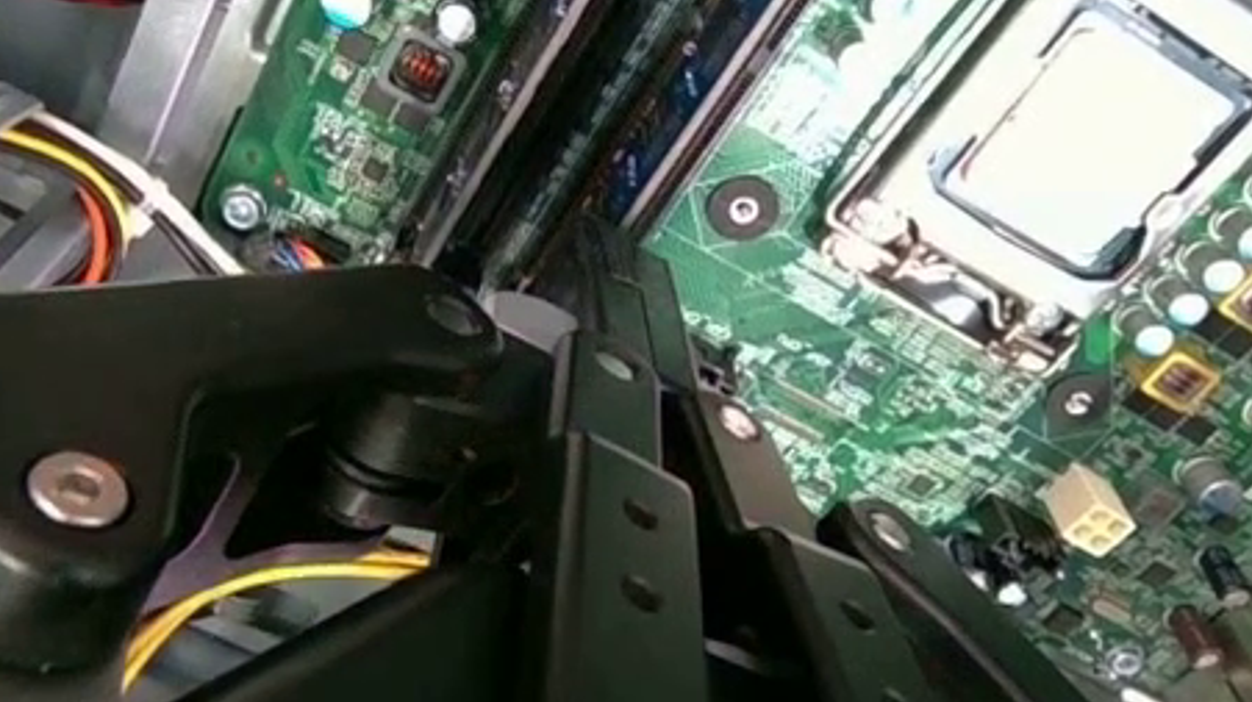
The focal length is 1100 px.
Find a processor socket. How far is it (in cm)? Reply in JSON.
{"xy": [1109, 76], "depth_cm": 16.7}
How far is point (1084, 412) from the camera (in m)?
0.20
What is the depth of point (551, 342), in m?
0.14
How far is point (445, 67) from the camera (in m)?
0.17
